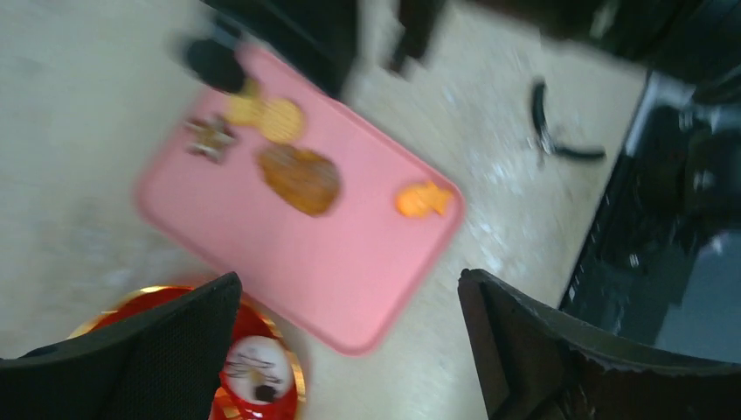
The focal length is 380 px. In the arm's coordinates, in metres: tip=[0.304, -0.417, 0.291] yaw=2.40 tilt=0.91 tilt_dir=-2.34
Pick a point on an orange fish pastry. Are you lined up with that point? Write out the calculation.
Orange fish pastry: pixel (423, 199)
Where the gripper would land if lowered straight down: (357, 255)
Gap right in the picture ≈ 0.071 m
Gap up in the picture ≈ 0.062 m
Picture right, in the arm's axes = (cos(yaw), sin(yaw)) = (cos(2.40), sin(2.40)) = (-0.737, 0.675)
Picture up, in the arm's axes = (-sin(yaw), cos(yaw)) = (-0.675, -0.737)
Move = gap right × picture right + gap up × picture up = 0.071 × (-0.737, 0.675) + 0.062 × (-0.675, -0.737) = (-0.094, 0.002) m
Goal = tip + move = (0.304, -0.417) + (-0.094, 0.002) = (0.210, -0.415) m
Distance to move = √((-0.094)² + 0.002²) = 0.094 m
Lined up (within 0.02 m)? 0.094 ≥ 0.02, so no
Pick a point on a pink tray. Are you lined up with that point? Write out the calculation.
Pink tray: pixel (335, 267)
Where the gripper would land if lowered straight down: (357, 255)
Gap right in the picture ≈ -0.023 m
Gap up in the picture ≈ -0.013 m
Picture right, in the arm's axes = (cos(yaw), sin(yaw)) = (cos(2.40), sin(2.40)) = (-0.737, 0.675)
Picture up, in the arm's axes = (-sin(yaw), cos(yaw)) = (-0.675, -0.737)
Move = gap right × picture right + gap up × picture up = -0.023 × (-0.737, 0.675) + (-0.013) × (-0.675, -0.737) = (0.026, -0.006) m
Goal = tip + move = (0.304, -0.417) + (0.026, -0.006) = (0.330, -0.423) m
Distance to move = √(0.026² + (-0.006)²) = 0.027 m
Lined up (within 0.02 m)? 0.027 ≥ 0.02, so no
